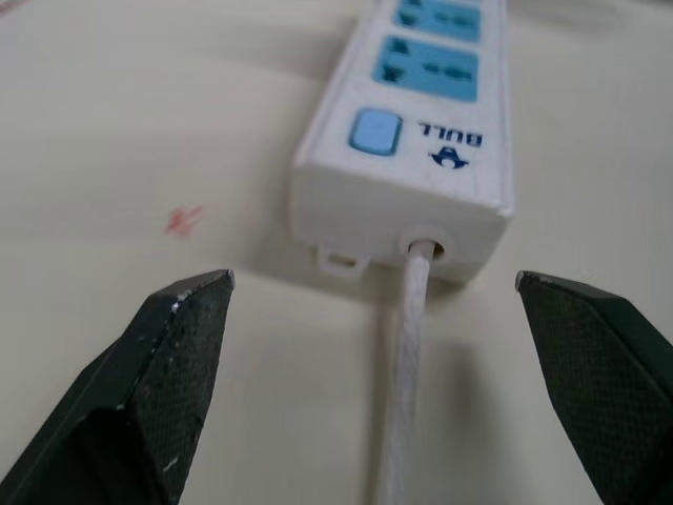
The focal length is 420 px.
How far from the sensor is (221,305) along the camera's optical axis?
0.090 metres

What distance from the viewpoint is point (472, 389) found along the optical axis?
104 millimetres

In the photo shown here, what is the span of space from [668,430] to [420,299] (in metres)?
0.057

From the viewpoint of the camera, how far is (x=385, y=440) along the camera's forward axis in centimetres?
9.2

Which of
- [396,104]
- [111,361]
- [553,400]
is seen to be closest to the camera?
[111,361]

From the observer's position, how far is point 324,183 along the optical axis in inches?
4.22

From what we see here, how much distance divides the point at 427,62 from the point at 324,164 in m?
0.067

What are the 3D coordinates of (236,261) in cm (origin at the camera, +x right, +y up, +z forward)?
(-3.0, -0.2, 12.6)

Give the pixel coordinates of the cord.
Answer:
(403,389)

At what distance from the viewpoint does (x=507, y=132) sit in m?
0.123

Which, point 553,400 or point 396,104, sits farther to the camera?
point 396,104

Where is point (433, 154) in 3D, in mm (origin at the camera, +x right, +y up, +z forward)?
(26, 27, 112)

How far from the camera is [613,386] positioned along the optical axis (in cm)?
6.7

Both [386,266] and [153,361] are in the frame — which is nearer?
[153,361]

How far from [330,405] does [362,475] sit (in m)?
0.017

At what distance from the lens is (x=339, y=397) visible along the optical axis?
0.103 m

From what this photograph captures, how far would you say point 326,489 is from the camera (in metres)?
0.089

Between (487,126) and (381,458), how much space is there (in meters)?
0.096
